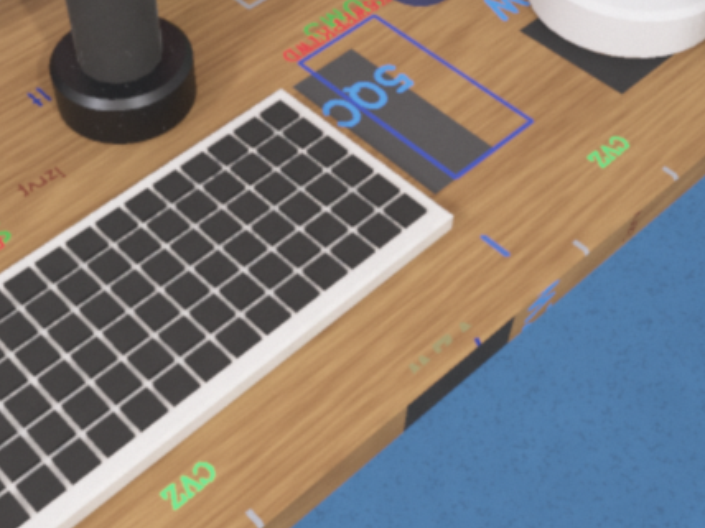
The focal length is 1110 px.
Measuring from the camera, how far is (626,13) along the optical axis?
0.65m

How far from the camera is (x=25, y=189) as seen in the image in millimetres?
596

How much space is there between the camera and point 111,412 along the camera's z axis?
500 mm

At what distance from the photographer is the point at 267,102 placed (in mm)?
622

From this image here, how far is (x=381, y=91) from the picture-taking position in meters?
0.65

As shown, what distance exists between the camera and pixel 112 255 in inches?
21.63

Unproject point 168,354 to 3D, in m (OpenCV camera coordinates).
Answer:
(-0.086, 0.042, 0.516)

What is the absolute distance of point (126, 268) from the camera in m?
0.55

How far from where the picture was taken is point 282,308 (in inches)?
21.04

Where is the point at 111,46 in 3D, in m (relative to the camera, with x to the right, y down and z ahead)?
(-0.127, -0.115, 0.577)

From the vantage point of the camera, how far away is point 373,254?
0.56 metres

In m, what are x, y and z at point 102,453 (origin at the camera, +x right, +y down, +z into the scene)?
(-0.110, 0.084, 0.486)
